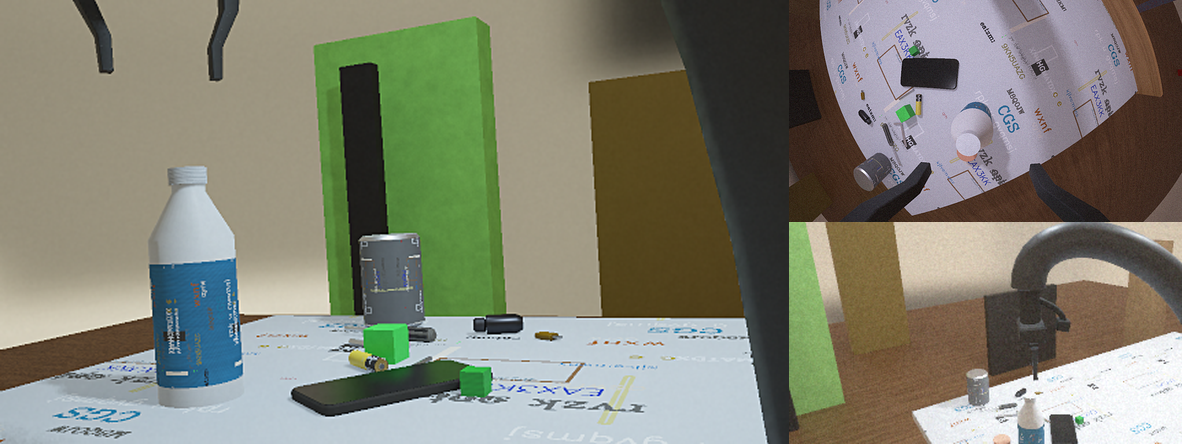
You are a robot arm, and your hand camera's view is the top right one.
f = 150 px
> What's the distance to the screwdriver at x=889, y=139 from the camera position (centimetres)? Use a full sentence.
The screwdriver at x=889, y=139 lies at roughly 35.8 centimetres from the camera.
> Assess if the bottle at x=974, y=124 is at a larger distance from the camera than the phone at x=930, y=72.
no
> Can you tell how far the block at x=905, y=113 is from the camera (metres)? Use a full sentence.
The camera sees the block at x=905, y=113 at a depth of 0.328 metres.
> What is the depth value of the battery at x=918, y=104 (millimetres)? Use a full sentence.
Relative to the camera, the battery at x=918, y=104 sits at a depth of 342 millimetres.
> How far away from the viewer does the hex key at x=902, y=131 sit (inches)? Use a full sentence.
The range from the camera to the hex key at x=902, y=131 is 14.2 inches.
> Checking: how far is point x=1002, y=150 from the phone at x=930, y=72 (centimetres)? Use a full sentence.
distance from point x=1002, y=150 to the phone at x=930, y=72 is roughly 25.9 centimetres
